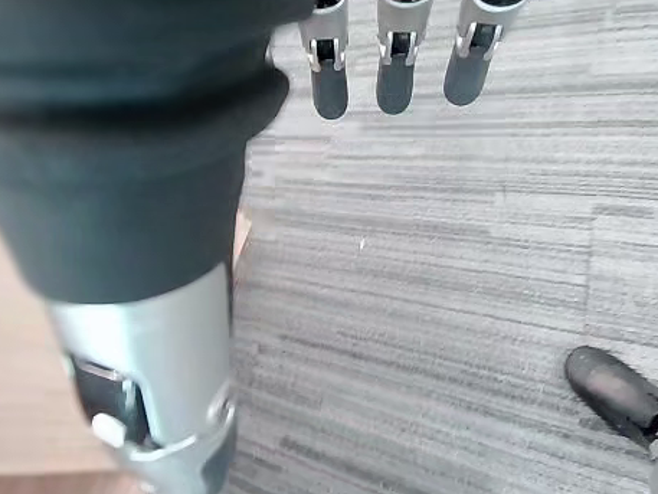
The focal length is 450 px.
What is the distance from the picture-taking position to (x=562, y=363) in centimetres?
57.7

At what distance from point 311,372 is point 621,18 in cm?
70.7

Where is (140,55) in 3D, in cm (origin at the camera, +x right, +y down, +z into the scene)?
(-2.0, -2.1, 4.8)

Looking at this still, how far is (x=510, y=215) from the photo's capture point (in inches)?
25.83

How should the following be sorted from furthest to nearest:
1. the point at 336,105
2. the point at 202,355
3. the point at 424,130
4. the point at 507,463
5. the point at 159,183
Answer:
the point at 424,130 → the point at 507,463 → the point at 336,105 → the point at 202,355 → the point at 159,183

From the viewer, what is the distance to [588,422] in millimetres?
546

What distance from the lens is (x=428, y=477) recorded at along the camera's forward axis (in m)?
0.579

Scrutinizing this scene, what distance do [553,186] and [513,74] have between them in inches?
8.34

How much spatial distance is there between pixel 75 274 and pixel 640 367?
2.104 feet

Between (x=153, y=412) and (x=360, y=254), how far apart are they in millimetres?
641

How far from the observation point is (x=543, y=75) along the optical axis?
0.718 m

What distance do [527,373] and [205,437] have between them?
0.575 meters

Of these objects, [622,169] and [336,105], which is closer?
[336,105]

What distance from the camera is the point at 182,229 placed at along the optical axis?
2.48 inches

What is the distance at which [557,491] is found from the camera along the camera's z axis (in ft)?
1.752

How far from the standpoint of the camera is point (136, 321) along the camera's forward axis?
0.220 ft

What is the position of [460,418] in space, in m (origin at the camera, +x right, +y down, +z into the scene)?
(0.162, 0.214, 0.590)

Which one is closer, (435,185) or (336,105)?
(336,105)

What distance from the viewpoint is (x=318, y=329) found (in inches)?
27.26

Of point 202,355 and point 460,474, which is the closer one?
point 202,355

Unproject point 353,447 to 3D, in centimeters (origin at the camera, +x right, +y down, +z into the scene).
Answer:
(3.1, 26.5, 61.8)

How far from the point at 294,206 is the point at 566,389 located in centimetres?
47.5

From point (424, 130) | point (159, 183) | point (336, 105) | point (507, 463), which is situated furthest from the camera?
point (424, 130)
